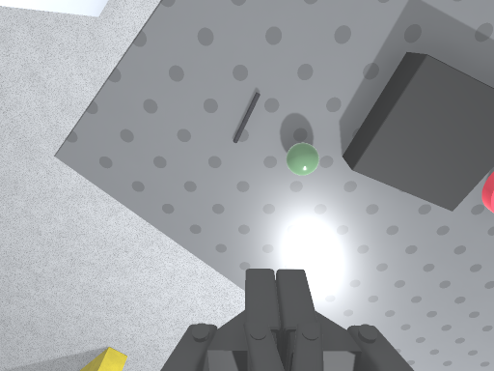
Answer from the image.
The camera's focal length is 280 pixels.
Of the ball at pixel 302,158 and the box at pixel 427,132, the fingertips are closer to the ball.
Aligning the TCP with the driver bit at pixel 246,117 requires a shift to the left.
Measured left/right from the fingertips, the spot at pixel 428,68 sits 16.5 centimeters to the right.
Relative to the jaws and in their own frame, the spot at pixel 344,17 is 9.0 centimeters to the right, 10.6 centimeters up and 26.3 centimeters forward.
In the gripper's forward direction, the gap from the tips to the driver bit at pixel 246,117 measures 26.4 centimeters.
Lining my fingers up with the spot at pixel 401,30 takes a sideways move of 15.1 centimeters to the right.
